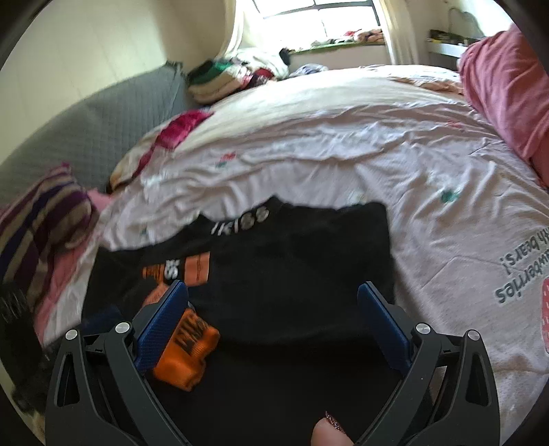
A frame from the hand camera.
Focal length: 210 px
How much farther into the scene does the surface at x=349, y=135 lie than the orange cuff near x=187, y=353?

24.5 cm.

Please compute the straight-line distance between the surface at x=225, y=338 and the pale printed bedsheet near x=343, y=144.

39.5 cm.

The pale printed bedsheet near x=343, y=144 — depth?

39.2 cm.

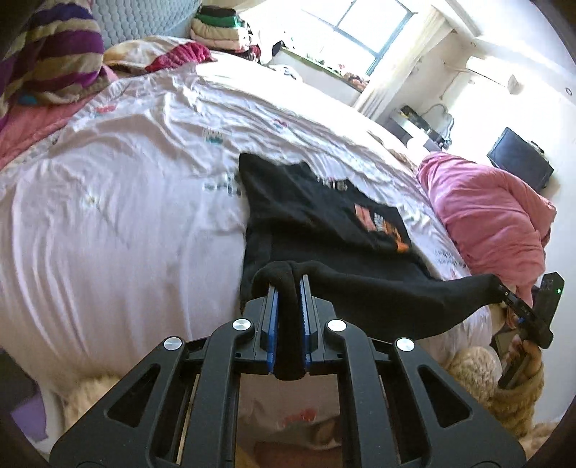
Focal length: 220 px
How much farther into the scene does the surface at x=121, y=247 lie than the surface at x=228, y=334?

11.1 cm.

Please compute the straight-line distance between the pale pink bedsheet near x=126, y=202 and the surface at x=120, y=342.

16.7 cm.

The pale pink bedsheet near x=126, y=202 — depth?

21.8 cm.

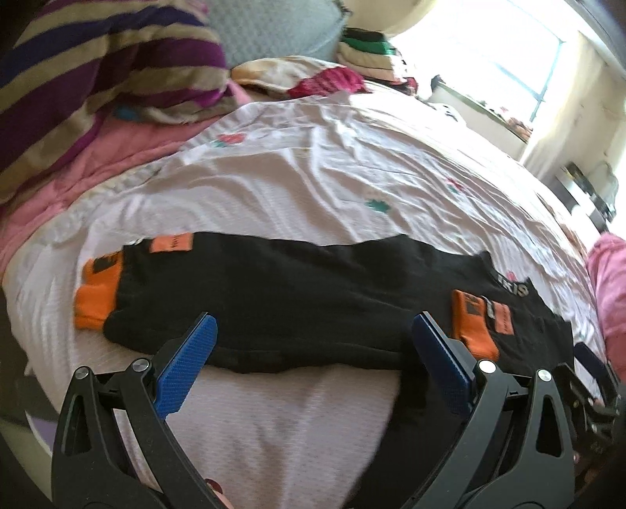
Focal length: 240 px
How much farther into the scene does the surface at x=274, y=53 lie than the surface at x=308, y=242?

54.1 cm.

Please compute the straight-line distance between the surface at x=299, y=291 and the white flower-print sheet near x=313, y=188.

16.2 cm.

The surface at x=299, y=291 — depth?

21.0 cm.

